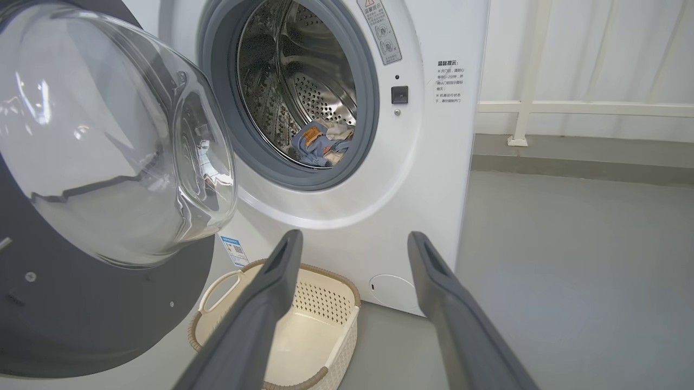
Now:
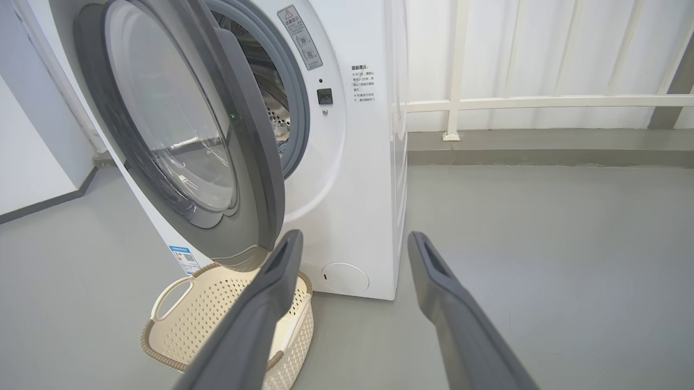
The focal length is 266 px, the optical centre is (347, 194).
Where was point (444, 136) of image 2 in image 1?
[510, 141]
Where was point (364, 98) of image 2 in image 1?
[448, 99]
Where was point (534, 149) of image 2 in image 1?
[617, 163]
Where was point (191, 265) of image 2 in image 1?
[239, 256]
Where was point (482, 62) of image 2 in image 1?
[563, 60]
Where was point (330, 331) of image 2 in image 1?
[375, 347]
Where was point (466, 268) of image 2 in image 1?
[532, 295]
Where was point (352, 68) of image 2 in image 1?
[439, 64]
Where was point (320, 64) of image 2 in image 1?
[399, 58]
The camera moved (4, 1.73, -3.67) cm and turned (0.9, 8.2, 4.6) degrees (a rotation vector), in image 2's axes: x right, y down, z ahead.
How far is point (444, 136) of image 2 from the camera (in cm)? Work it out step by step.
Match in image 1: (510, 141)
Lens distortion: small
Without the rotation = (510, 141) rotated by (-0.9, -8.2, -4.6) degrees = (457, 138)
Shift in x = 457 - 444 = 13 px
Pixels from centre = 457 - 347 = 110 px
Depth = (focal length × move right - pixels from centre × move ahead) / shift = (266 × 4 - 110 × (-3.67)) / 13 = (1064 - (-403.7)) / 13 = 1467.7 / 13 = 112.9 cm
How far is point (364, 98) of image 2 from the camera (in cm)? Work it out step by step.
Match in image 1: (448, 99)
Lens distortion: small
Without the rotation = (448, 99) rotated by (-0.9, -8.2, -4.6) degrees = (399, 101)
Shift in x = 399 - 364 = 35 px
Pixels from centre = 399 - 347 = 52 px
Depth = (focal length × move right - pixels from centre × move ahead) / shift = (266 × 4 - 52 × (-3.67)) / 35 = (1064 - (-190.84)) / 35 = 1254.84 / 35 = 35.9 cm
